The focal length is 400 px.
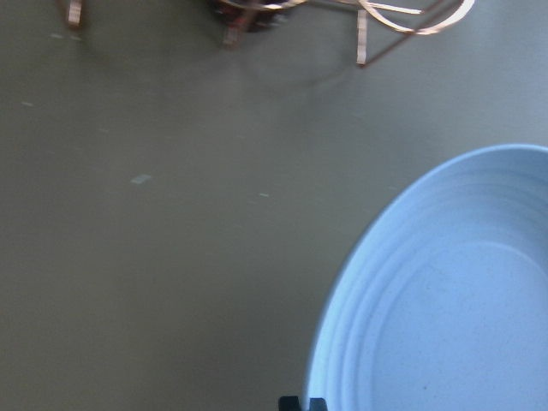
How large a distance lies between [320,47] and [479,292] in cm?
22.7

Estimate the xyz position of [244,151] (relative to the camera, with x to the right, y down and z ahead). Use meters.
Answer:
(-0.023, -0.043, 0.303)

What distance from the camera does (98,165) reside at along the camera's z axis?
0.905 ft

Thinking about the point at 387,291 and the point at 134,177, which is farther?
the point at 134,177

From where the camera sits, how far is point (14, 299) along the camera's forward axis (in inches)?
9.94

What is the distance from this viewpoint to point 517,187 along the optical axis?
0.676ft

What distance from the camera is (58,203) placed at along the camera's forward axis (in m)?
0.27

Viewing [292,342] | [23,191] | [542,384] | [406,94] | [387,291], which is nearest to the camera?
[387,291]

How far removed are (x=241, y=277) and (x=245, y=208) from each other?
0.168 ft

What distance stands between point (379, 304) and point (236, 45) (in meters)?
0.23

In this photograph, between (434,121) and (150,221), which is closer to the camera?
(150,221)

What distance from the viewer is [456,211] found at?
8.07 inches

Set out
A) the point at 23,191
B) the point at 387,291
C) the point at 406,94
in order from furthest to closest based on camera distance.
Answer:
the point at 406,94
the point at 23,191
the point at 387,291

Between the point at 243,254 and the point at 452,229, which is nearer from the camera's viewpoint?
the point at 452,229

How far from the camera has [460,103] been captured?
1.183 feet

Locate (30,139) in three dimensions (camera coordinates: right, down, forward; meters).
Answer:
(-0.164, -0.046, 0.268)

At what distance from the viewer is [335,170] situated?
1.051ft

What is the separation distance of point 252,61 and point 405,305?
21.8cm

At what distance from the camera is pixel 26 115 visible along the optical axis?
26.9 cm

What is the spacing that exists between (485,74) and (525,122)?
0.06 m

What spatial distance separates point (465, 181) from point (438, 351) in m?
0.09

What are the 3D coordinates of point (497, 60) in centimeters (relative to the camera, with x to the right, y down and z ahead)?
(21.2, -14.0, 37.7)

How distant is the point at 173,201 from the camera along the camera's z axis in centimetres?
28.4
